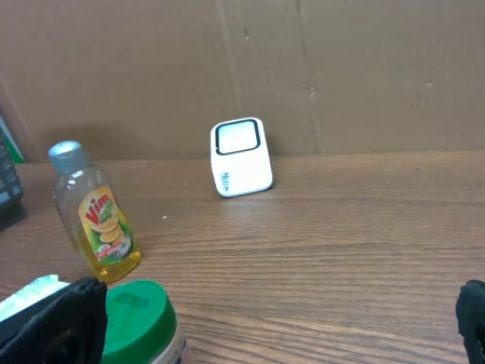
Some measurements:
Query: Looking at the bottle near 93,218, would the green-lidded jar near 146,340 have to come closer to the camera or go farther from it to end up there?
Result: farther
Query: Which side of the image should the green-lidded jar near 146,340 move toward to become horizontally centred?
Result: right
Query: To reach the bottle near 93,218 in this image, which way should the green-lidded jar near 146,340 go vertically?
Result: up
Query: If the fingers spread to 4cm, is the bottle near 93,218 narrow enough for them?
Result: No
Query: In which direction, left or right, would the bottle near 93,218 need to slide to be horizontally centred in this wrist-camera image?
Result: right
